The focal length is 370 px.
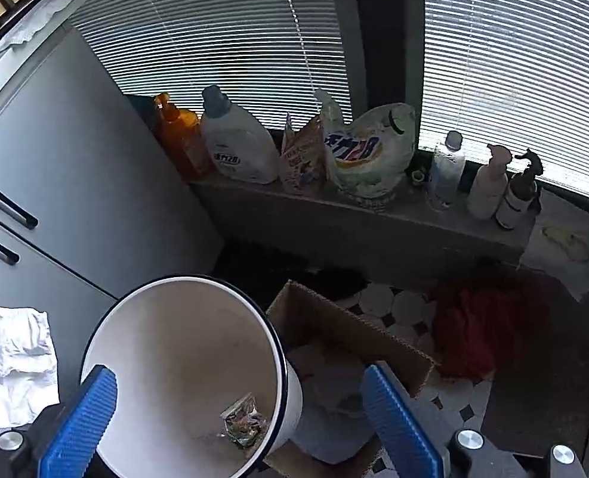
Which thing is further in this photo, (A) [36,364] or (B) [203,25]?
(B) [203,25]

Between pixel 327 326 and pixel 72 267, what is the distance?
0.50 meters

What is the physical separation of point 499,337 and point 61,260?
36.66 inches

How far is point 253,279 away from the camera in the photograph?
1080 mm

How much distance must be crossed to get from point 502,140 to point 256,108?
50.5 centimetres

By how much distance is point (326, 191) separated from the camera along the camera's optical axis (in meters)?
0.77

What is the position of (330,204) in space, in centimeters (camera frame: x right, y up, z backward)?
(7.5, 7.3, -76.5)

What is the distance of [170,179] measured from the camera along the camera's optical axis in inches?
30.86

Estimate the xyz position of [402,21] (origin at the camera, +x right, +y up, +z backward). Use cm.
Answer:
(17.6, 33.1, -47.4)

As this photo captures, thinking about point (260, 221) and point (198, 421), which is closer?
point (198, 421)

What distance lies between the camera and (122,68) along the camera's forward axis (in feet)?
2.36

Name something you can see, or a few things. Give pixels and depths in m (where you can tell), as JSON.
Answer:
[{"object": "cardboard box", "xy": [349, 335]}, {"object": "white bin", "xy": [191, 389], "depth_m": 0.505}]

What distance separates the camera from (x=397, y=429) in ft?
0.28

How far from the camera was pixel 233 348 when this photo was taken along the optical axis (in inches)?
20.97

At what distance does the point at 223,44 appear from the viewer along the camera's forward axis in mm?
619

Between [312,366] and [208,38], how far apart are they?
72.7 centimetres

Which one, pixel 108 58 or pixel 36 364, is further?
pixel 108 58

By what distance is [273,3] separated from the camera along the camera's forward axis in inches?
20.37
